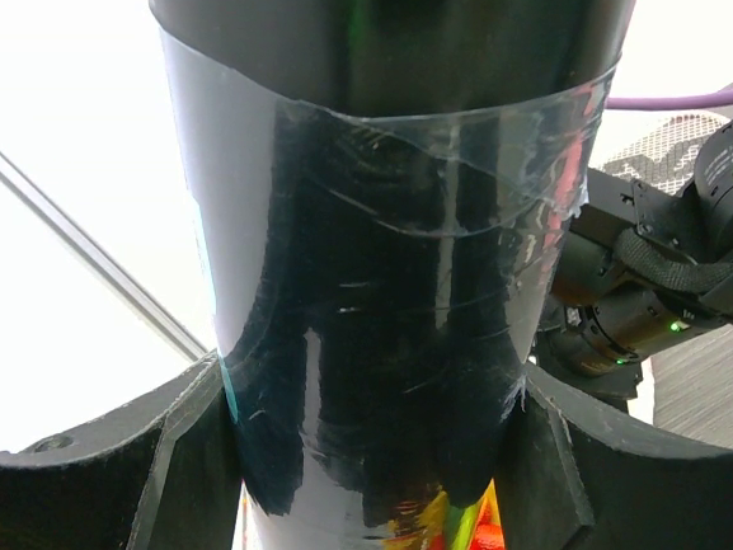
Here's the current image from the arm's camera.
Prompt: the depth at the point at (210, 95)?
Response: About 64 mm

Prompt: Is the point at (474, 506) nearer to the camera than the point at (681, 215), or the other way round?
Response: The point at (474, 506)

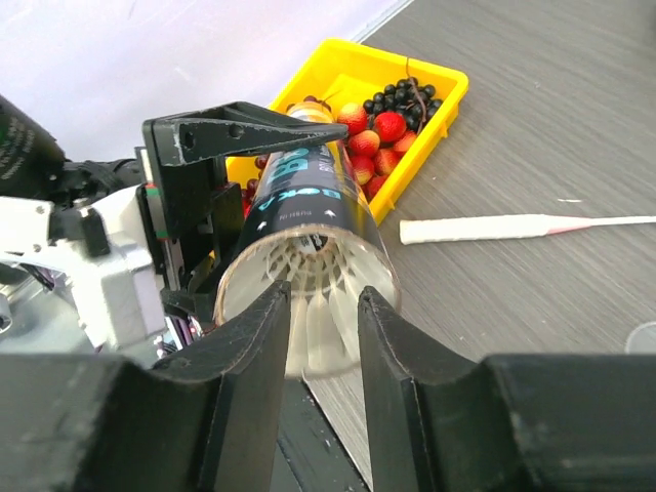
Prompt: the depth at the point at (57, 410)?
Response: About 32 mm

Prompt: Is the point at (462, 146) nearer to the camera than the point at (148, 236), or the other way round?
Response: The point at (148, 236)

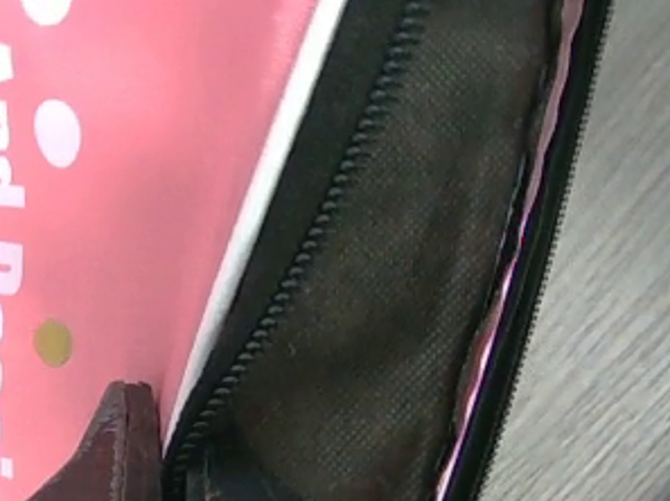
Prompt: the depth at the point at (641, 37)?
Response: About 213 mm

Prompt: Is the point at (366, 50) nearer to the camera than the point at (131, 55), or the other way round?
Response: The point at (366, 50)

